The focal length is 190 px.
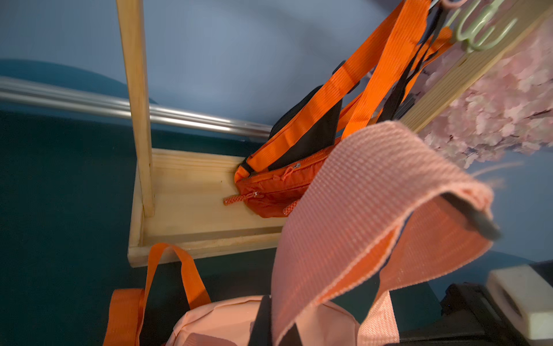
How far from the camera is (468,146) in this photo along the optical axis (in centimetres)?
45.5

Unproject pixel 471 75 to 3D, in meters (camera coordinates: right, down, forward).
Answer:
(0.355, -0.184, 0.347)

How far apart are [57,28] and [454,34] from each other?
63.6cm

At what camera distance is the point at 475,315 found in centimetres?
17.9

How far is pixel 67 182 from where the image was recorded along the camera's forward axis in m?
0.372

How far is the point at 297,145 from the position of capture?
41.3 cm

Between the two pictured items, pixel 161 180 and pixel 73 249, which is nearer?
pixel 73 249

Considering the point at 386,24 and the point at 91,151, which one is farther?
the point at 91,151

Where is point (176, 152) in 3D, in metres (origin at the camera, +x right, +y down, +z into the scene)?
(-0.231, -0.073, 0.459)

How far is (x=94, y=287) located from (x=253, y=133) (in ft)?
1.623

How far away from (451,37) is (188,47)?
0.471 metres

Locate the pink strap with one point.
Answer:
[344, 209]

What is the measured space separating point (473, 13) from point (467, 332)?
379mm

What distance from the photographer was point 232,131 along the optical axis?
0.588 meters

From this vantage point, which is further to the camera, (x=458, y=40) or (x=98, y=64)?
(x=98, y=64)

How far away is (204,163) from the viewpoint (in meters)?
0.494

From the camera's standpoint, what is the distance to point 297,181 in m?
0.423

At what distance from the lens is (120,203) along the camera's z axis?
0.390 m
